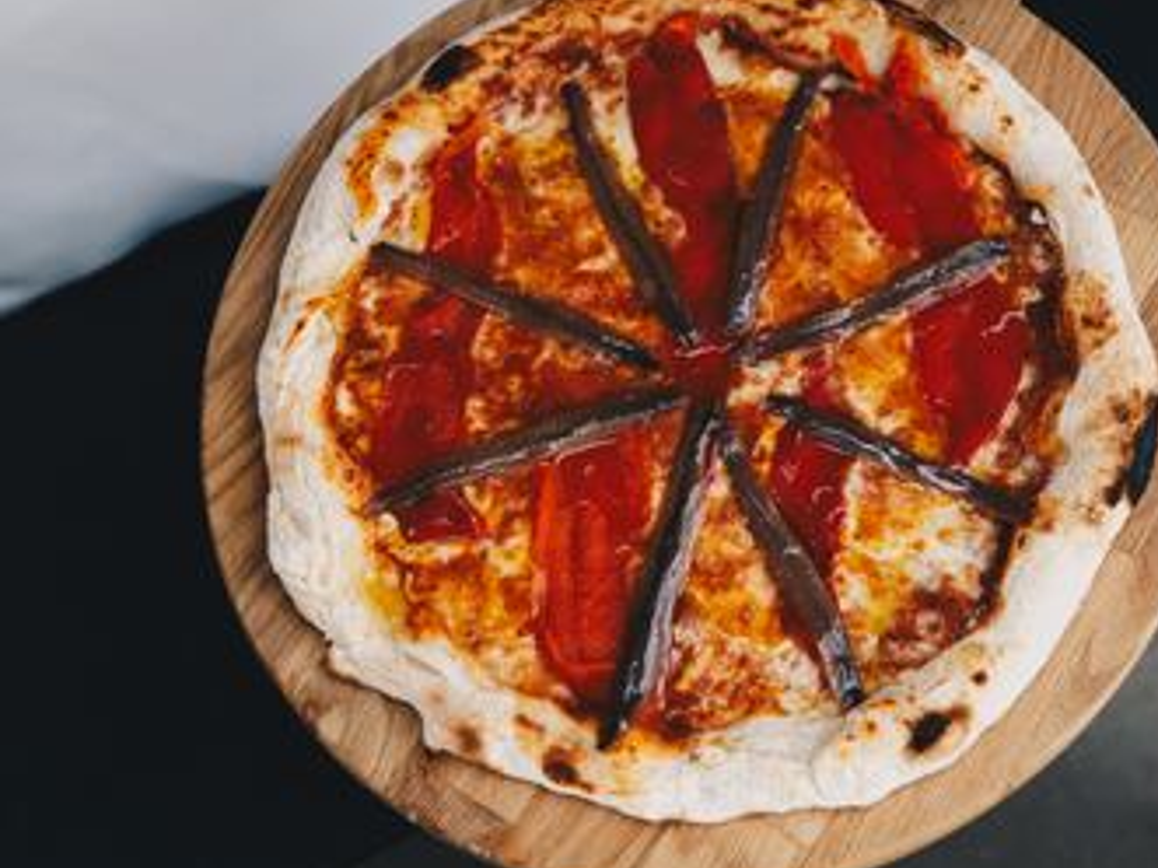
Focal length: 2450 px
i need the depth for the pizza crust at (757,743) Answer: It's about 76.3 centimeters away.
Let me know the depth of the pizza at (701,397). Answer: Approximately 81.4 centimeters.
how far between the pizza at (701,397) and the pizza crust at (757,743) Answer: About 12.0 centimeters.
